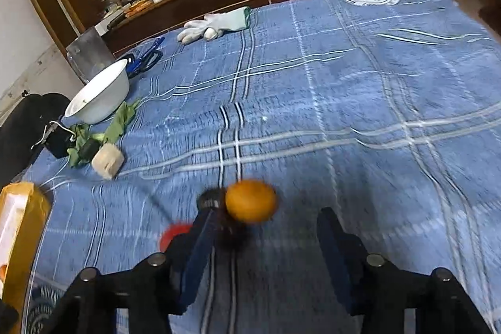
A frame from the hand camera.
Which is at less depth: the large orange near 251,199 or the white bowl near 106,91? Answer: Closer: the large orange
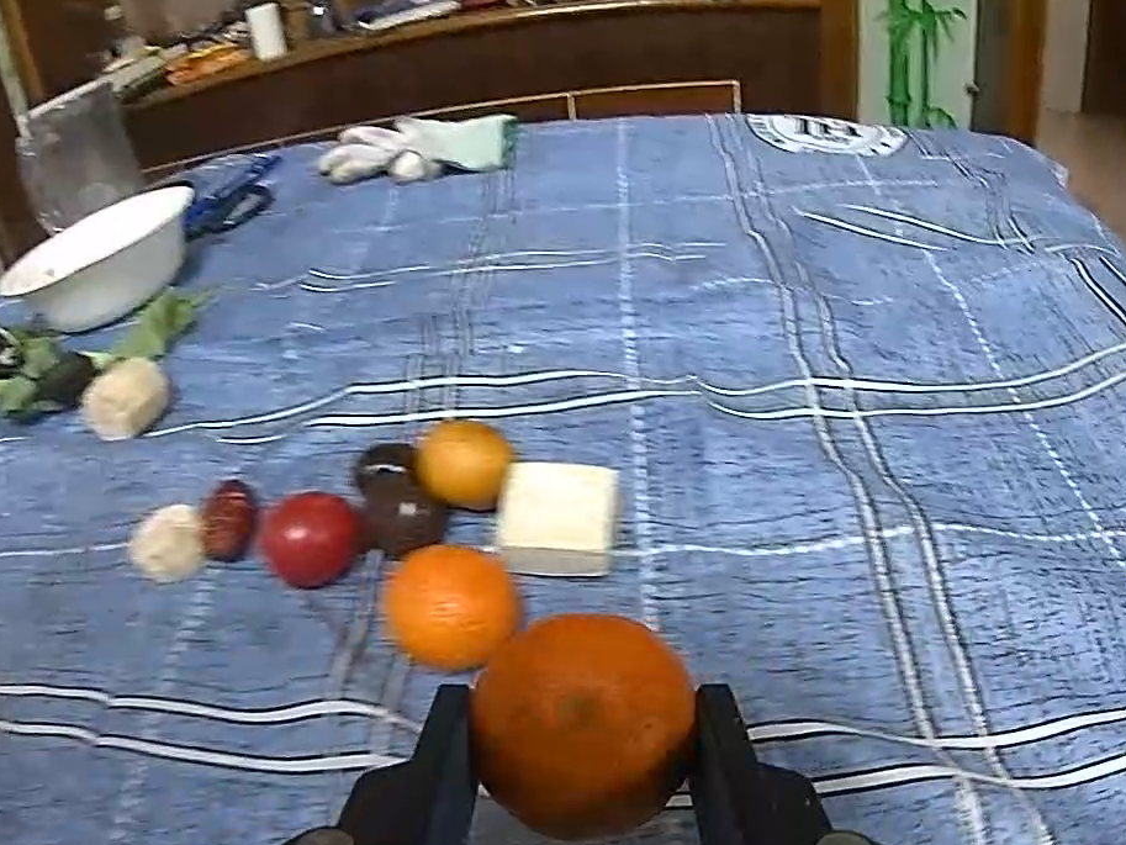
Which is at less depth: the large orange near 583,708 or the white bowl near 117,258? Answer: Closer: the large orange
